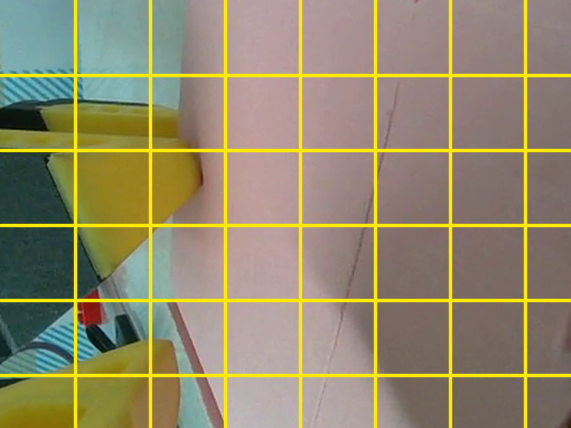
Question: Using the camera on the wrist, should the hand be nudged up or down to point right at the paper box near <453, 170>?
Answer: up

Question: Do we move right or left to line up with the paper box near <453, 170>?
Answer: right

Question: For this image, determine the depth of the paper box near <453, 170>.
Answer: approximately 0.070 m

